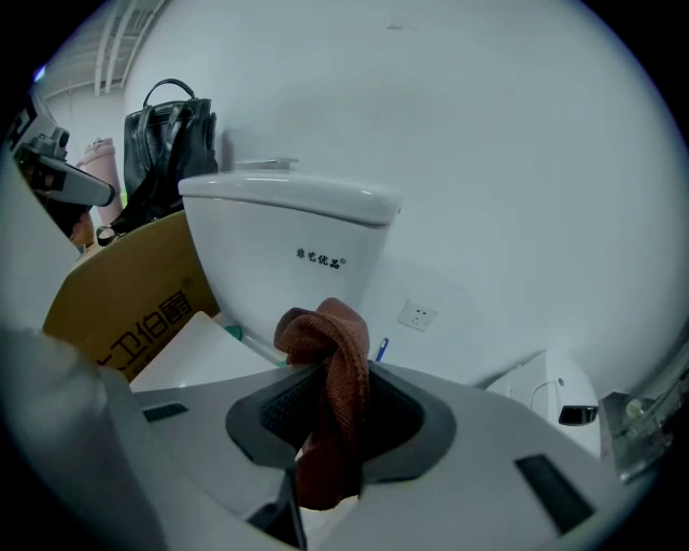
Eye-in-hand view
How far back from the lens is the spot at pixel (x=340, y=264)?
The camera is 14 cm from the spot at pixel (x=340, y=264).

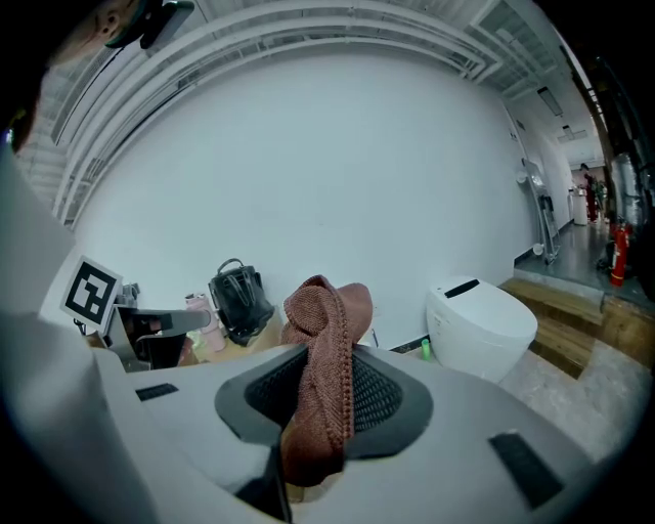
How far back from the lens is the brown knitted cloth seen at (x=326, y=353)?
The camera is 8 cm from the brown knitted cloth seen at (x=326, y=353).

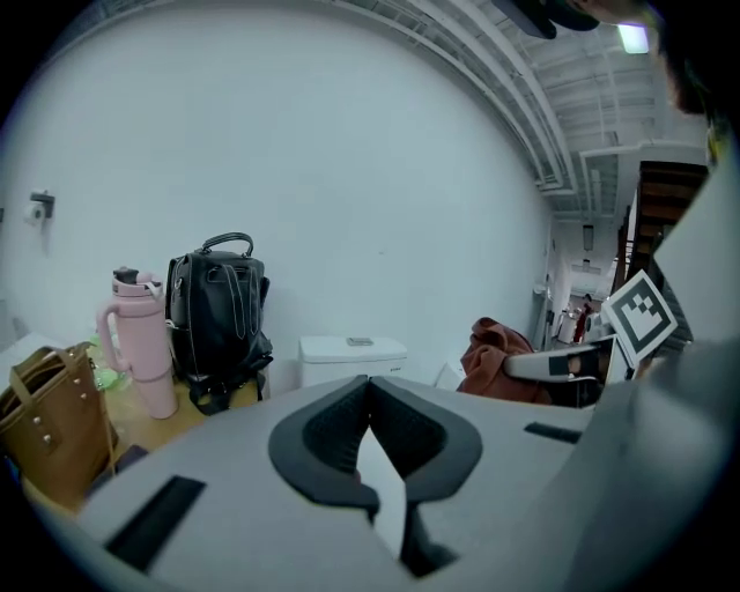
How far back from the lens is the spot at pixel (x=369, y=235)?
The camera is 68 cm from the spot at pixel (x=369, y=235).

